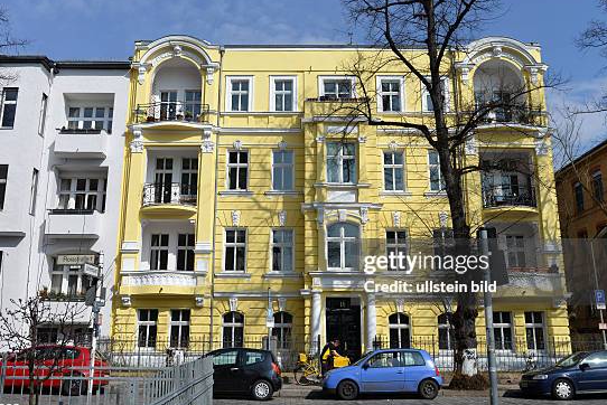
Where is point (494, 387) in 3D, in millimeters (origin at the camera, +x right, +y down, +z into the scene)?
(3134, 3044, 9541)

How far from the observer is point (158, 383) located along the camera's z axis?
582cm

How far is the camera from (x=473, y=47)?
2969 cm

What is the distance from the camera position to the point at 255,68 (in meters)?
29.9

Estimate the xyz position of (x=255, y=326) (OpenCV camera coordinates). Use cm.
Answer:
(-223, 578, 2683)

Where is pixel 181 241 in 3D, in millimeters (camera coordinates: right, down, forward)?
(-6077, 1930, 28551)

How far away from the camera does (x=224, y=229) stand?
28.0m

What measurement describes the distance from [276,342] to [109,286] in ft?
28.1

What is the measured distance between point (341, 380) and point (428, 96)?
56.7 feet

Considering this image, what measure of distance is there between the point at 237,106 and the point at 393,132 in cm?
813

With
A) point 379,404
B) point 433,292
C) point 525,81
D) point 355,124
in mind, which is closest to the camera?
point 433,292

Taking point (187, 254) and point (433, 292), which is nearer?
point (433, 292)

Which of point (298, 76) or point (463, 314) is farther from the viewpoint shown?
point (298, 76)

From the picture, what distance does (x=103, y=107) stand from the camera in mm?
29872

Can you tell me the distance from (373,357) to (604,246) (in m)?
8.22

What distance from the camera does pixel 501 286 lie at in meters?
9.98

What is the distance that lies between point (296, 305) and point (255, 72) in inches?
482

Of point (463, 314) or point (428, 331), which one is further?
point (428, 331)

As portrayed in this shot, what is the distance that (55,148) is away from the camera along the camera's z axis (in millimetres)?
27686

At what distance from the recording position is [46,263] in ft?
88.4

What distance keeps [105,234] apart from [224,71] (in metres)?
10.3

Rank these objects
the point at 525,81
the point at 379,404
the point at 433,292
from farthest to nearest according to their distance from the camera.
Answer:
the point at 525,81, the point at 379,404, the point at 433,292

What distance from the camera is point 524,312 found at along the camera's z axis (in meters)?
27.2
